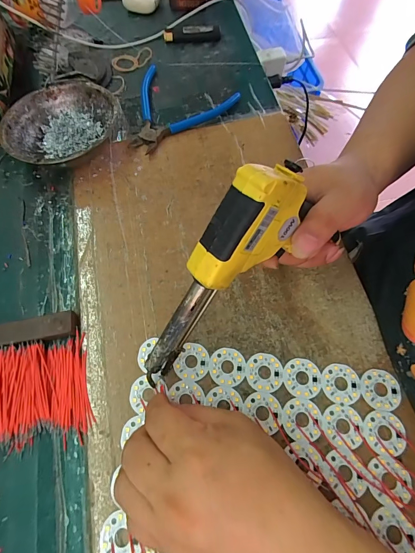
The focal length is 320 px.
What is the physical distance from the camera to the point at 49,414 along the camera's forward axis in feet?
0.856

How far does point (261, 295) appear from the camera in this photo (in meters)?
0.304

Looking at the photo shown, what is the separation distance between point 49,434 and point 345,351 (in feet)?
0.823

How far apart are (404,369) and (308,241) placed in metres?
0.129

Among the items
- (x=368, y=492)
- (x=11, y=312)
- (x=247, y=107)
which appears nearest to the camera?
(x=368, y=492)

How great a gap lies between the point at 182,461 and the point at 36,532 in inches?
5.82

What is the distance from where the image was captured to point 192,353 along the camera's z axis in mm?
283

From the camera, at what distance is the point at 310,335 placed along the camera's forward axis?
29.1 cm

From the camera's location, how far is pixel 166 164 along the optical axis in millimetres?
358

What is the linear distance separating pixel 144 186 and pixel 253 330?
0.626 ft

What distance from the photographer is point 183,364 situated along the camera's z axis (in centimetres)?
28.0

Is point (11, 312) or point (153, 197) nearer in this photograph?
point (11, 312)

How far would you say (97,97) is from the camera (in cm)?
35.9

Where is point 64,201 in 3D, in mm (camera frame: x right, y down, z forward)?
(-157, -82, 342)

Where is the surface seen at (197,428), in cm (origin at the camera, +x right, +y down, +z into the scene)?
(-0.7, 9.0, 20.1)

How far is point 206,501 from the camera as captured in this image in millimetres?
177

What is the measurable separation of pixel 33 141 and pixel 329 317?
0.375 m

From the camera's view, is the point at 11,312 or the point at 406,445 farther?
the point at 11,312

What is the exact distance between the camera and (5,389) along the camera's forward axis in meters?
0.261

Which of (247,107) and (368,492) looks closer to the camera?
(368,492)

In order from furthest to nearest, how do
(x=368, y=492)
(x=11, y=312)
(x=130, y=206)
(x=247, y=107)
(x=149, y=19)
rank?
1. (x=149, y=19)
2. (x=247, y=107)
3. (x=130, y=206)
4. (x=11, y=312)
5. (x=368, y=492)

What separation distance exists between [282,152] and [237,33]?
0.784 feet

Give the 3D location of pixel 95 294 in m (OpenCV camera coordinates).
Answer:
(-0.106, 0.016, 0.301)
